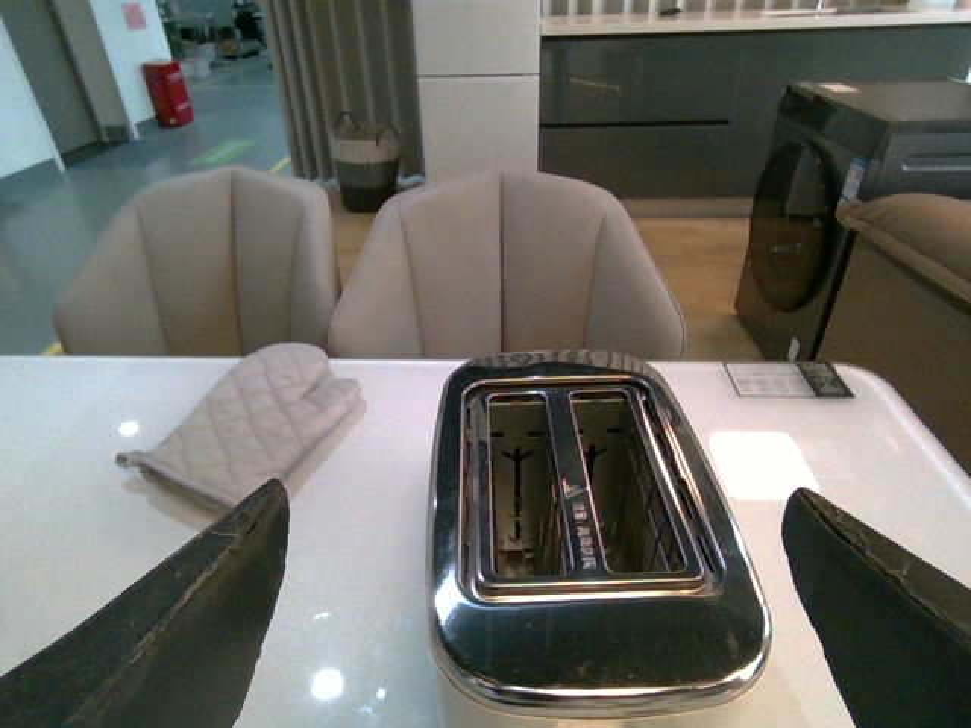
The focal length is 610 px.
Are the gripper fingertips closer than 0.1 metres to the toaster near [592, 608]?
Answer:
no
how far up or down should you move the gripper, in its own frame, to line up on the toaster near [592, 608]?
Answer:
0.145 metres down
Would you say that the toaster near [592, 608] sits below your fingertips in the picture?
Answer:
yes
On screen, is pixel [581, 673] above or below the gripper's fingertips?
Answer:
below
